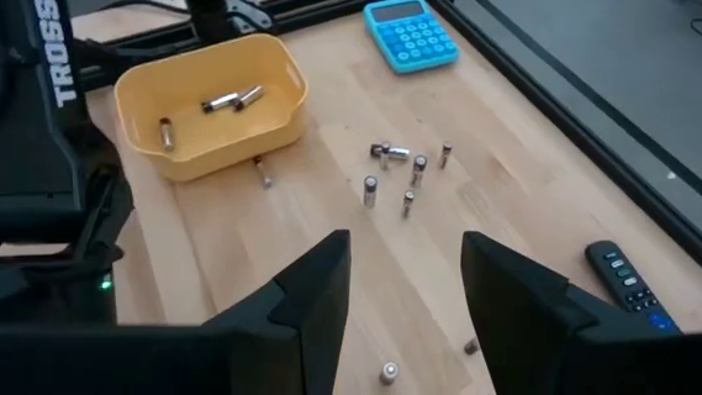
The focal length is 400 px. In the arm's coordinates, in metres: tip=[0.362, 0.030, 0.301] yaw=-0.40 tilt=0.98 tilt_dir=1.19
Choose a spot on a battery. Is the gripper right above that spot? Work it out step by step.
Battery: pixel (370, 183)
Going straight down, the gripper lands at: (390, 391)
Gap right in the image: about -0.018 m
Gap up in the image: about 0.193 m
Image right, in the arm's axes = (cos(yaw), sin(yaw)) = (cos(-0.40), sin(-0.40)) = (0.921, -0.389)
Image up, in the arm's axes = (-sin(yaw), cos(yaw)) = (0.389, 0.921)
Move = gap right * image right + gap up * image up = -0.018 * (0.921, -0.389) + 0.193 * (0.389, 0.921) = (0.058, 0.185) m
New position = tip + move = (0.362, 0.030) + (0.058, 0.185) = (0.420, 0.215) m
Distance to move = sqrt(0.058^2 + 0.185^2) = 0.194 m
Lined up (within 0.02 m)? 0.194 >= 0.02, so no
